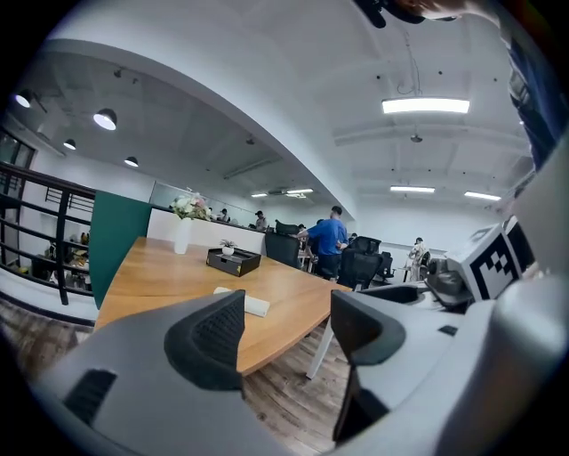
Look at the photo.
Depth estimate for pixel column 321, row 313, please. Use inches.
15.7 in.
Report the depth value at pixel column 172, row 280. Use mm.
346 mm.
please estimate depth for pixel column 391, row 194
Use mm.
4208 mm.
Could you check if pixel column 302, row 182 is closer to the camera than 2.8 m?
No.
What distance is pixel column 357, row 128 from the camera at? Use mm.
2363 mm.
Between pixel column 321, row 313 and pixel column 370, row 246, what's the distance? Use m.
1.122 m.
